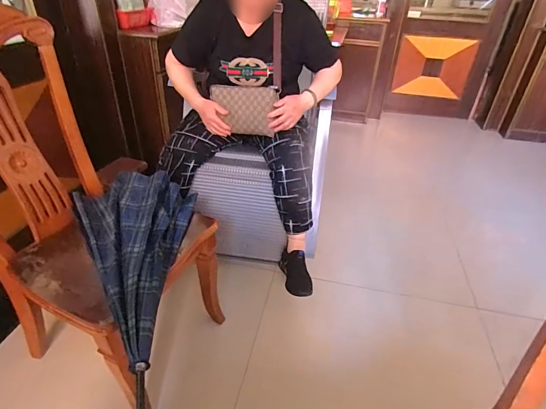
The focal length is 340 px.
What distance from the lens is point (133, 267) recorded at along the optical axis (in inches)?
28.31

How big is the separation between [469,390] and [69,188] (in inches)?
54.01

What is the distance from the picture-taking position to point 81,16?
1384mm

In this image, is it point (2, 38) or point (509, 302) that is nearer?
point (2, 38)

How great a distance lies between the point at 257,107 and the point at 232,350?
2.766 ft

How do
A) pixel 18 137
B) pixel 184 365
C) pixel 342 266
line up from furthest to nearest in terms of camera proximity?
pixel 342 266
pixel 184 365
pixel 18 137

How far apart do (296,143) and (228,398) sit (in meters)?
0.859

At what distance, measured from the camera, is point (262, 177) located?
1.465m

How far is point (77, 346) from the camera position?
113.1cm

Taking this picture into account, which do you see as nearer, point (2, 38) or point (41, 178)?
point (2, 38)

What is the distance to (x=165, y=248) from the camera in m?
0.819

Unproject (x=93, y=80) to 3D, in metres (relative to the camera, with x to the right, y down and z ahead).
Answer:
(-0.788, -0.547, 1.516)

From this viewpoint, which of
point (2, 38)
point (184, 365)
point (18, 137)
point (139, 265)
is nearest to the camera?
point (139, 265)

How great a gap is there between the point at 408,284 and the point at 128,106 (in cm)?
155.4

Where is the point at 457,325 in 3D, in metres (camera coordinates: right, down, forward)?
(0.698, 0.457, 1.291)

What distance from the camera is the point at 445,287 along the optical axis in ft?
4.991

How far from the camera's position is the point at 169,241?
0.846 m

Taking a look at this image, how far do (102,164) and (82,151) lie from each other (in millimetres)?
728

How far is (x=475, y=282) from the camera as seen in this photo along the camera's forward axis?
151.7 cm

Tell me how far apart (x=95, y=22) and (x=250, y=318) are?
1.344m

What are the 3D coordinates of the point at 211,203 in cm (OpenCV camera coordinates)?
(-25.0, -0.3, 139.1)

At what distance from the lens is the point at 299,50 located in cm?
129.4
